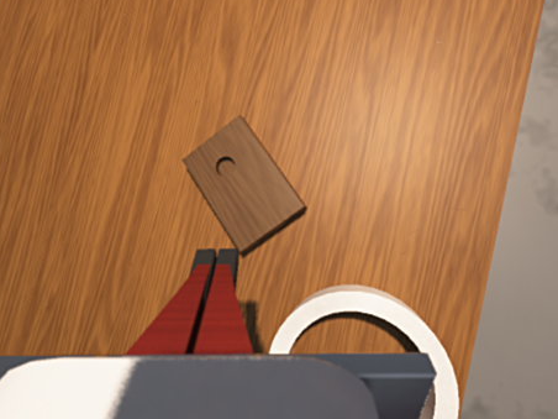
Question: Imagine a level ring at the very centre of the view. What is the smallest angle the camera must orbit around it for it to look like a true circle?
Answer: Around 13 degrees

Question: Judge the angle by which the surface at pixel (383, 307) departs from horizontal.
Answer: Around 1 degree

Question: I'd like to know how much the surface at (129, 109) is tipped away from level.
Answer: Around 0 degrees

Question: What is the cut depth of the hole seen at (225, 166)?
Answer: Around 0.2 inches

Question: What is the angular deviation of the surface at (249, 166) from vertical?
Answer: Around 90 degrees

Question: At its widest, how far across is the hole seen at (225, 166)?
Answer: Around 0.5 inches

